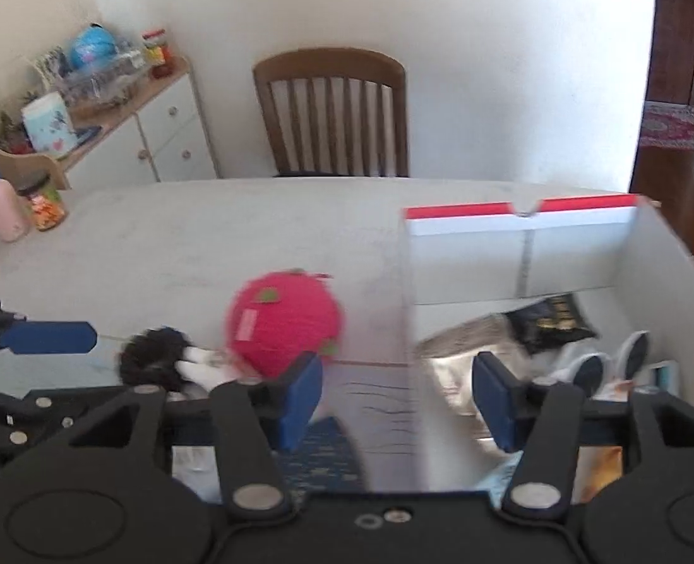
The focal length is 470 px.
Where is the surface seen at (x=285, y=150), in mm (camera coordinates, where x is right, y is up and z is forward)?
(-182, 372, 1303)

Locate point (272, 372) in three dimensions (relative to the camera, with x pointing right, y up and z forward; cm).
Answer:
(-5.8, -7.0, 35.7)

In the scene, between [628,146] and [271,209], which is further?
[628,146]

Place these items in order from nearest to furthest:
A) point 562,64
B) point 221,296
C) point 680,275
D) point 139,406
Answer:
point 139,406 < point 680,275 < point 221,296 < point 562,64

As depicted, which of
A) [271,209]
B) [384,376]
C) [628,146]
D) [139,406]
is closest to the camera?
[139,406]

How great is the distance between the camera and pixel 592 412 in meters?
0.089

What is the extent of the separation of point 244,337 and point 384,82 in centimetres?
84.4

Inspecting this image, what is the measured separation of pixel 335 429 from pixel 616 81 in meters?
1.183

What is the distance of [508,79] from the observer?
3.612ft

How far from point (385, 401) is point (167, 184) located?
518 millimetres

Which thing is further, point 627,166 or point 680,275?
point 627,166

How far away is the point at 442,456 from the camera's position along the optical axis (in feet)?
1.039

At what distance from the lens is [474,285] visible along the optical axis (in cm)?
41.2

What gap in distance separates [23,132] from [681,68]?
3.268m

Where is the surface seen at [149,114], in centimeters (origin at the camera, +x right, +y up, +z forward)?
(-50.5, 40.8, 105.8)

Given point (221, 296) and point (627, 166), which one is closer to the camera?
point (221, 296)

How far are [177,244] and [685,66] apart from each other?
3.081 metres

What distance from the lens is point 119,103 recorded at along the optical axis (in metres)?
1.008

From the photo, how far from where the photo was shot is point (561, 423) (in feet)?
0.266

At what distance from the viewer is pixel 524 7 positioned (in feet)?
3.145

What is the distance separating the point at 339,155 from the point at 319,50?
0.972 feet

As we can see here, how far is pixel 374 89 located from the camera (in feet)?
3.570

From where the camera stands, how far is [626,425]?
0.083 metres
